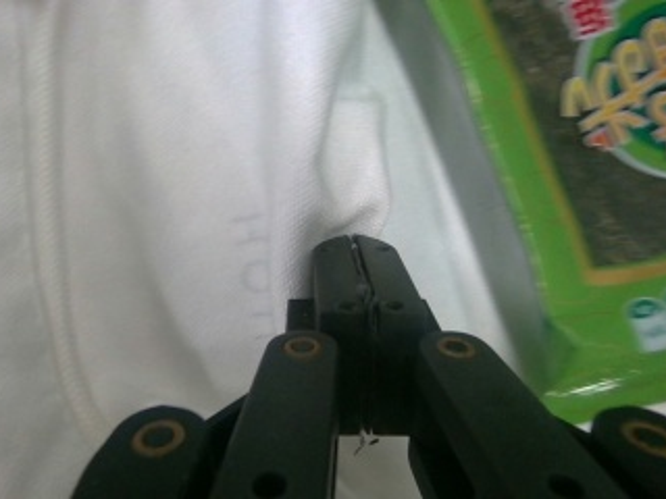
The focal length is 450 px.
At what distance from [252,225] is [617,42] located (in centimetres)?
10.0

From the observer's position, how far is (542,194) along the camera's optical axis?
0.363 feet

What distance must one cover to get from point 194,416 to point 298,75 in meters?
0.068

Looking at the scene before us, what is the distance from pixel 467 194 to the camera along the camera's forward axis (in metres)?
0.126

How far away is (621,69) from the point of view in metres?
0.113

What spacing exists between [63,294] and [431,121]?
0.110 m

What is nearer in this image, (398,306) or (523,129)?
(398,306)

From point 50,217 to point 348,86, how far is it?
0.080 metres

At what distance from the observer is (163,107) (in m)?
0.107

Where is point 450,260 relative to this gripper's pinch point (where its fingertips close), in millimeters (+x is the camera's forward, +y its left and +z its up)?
(15, -29, 3)

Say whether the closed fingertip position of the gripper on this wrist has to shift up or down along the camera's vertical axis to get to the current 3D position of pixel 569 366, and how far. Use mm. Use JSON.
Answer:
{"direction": "down", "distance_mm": 21}

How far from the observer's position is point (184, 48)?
102 millimetres

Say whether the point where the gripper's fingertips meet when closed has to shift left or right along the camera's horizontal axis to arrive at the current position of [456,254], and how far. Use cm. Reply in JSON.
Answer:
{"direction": "right", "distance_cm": 3.0}

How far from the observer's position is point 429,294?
12.8 centimetres

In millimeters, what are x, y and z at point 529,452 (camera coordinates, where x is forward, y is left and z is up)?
(52, -22, -23)

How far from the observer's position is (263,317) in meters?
0.112

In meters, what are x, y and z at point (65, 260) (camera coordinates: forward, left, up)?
(0.114, 0.069, -0.003)

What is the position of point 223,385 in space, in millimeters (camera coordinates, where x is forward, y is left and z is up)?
(118, 29, -36)

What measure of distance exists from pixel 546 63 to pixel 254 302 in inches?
3.65

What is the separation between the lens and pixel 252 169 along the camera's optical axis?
105 millimetres

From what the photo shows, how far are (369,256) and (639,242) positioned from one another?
2.62 inches

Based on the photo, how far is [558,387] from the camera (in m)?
0.110

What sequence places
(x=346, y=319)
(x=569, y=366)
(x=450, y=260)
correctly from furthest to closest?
1. (x=450, y=260)
2. (x=569, y=366)
3. (x=346, y=319)

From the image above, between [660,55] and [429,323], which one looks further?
[660,55]

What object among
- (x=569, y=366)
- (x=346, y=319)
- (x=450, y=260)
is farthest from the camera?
(x=450, y=260)

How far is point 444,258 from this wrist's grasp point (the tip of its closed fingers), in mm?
31

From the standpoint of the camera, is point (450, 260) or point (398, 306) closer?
point (398, 306)
